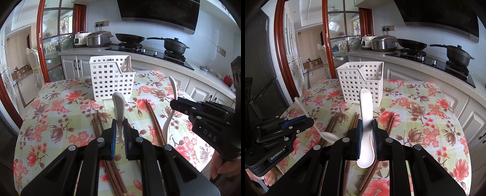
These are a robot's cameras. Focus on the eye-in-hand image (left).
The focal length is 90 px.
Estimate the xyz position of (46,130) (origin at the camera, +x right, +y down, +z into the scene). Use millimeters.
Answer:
(-234, 98, 217)

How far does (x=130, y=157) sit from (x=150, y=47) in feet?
4.139

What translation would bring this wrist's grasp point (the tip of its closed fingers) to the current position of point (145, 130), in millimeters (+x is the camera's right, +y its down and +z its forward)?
(72, 54, 121)

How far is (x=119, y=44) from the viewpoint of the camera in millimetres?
835

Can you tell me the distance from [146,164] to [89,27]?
1780 mm

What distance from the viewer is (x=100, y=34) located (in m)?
0.876

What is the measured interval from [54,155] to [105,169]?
0.139 metres

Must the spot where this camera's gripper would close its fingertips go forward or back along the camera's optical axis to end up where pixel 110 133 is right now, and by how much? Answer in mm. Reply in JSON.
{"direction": "back", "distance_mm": 38}

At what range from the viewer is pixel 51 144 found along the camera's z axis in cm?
18.4

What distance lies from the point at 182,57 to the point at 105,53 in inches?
27.00

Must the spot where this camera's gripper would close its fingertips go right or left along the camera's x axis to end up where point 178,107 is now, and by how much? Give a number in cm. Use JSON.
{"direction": "right", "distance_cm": 9.5}

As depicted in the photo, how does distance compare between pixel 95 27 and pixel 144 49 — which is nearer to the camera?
pixel 144 49

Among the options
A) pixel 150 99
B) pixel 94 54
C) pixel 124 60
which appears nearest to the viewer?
pixel 124 60

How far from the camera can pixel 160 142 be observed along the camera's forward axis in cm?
21.8

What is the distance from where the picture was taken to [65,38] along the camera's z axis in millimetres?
1100

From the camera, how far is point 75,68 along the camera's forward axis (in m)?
1.016

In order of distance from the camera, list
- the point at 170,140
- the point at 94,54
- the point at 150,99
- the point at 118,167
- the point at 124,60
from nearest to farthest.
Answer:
the point at 118,167 → the point at 170,140 → the point at 124,60 → the point at 150,99 → the point at 94,54

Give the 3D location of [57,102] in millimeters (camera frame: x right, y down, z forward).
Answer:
(-261, 12, 323)

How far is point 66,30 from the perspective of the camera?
3.376 feet

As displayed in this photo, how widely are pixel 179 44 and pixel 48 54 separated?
63.75 inches

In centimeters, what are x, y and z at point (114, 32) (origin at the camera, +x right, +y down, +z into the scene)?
(-8.1, -95.7, 109.1)

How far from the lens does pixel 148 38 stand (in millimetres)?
796

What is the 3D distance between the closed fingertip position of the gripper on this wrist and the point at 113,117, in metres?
0.156

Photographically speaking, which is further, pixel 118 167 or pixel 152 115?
pixel 152 115

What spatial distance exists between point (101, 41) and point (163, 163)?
1193 mm

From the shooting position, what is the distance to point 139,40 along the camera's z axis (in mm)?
760

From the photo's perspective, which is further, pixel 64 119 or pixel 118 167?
pixel 64 119
